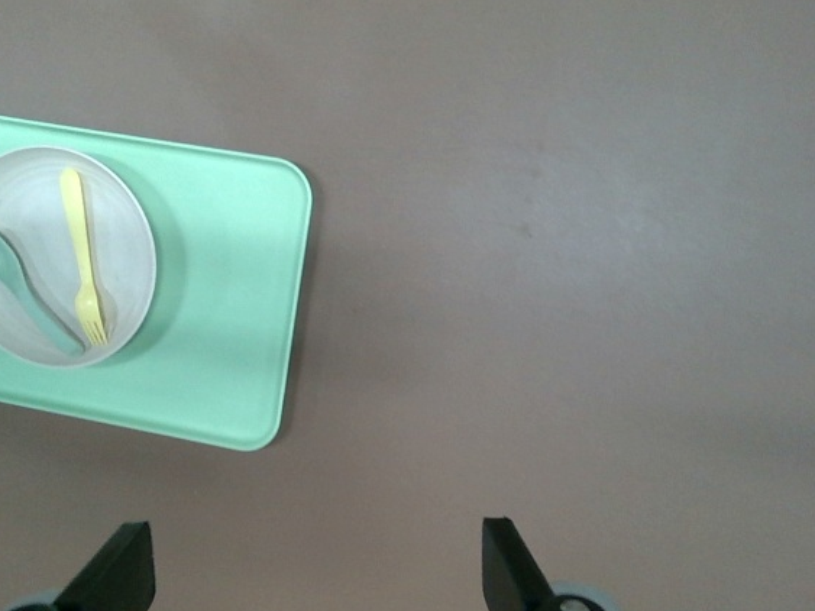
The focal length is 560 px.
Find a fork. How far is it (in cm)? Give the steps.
Position in the image: (89, 314)
Edges: (65, 168), (94, 345)
Apparent size = sqrt((94 - 65)^2 + (345 - 168)^2) = 179 px
Actual size: about 16.1 cm
Distance = focal length * actual size / apparent size = 560 * 16.1 / 179 = 50.4 cm
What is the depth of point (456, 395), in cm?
50.2
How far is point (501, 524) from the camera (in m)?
0.140
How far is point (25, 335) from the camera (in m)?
0.526
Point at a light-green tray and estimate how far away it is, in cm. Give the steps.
Position in the image: (201, 372)
Edges: (73, 415), (116, 134)
Apparent size = sqrt((116 - 73)^2 + (415 - 134)^2) = 284 px
Actual size: about 26.8 cm
Distance = focal length * actual size / apparent size = 560 * 26.8 / 284 = 52.8 cm
